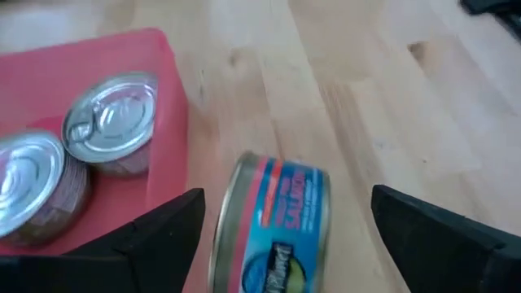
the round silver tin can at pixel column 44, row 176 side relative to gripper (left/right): left
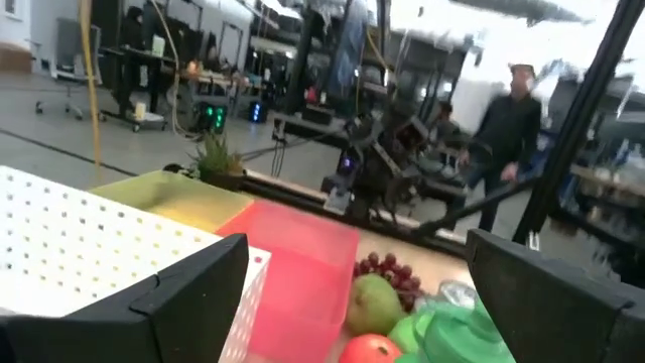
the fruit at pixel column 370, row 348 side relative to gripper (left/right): right
